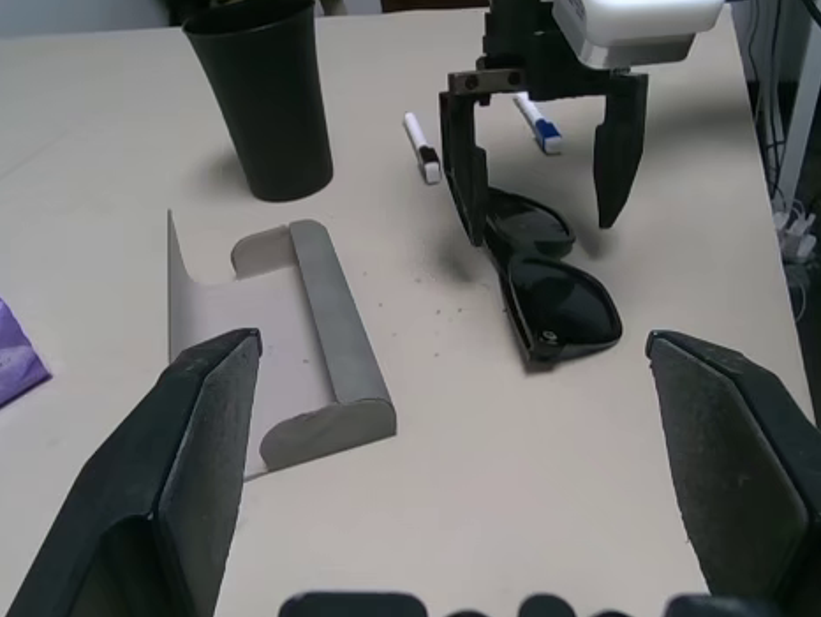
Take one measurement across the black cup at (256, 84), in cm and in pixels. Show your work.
Real span: about 12.7 cm
Opposite edges: (246, 1), (270, 199)
Span in the image = sqrt((270 - 246)^2 + (199 - 1)^2) = 199 px
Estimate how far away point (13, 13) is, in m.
1.64
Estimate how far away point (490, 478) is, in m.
0.26
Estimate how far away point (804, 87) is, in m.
1.38
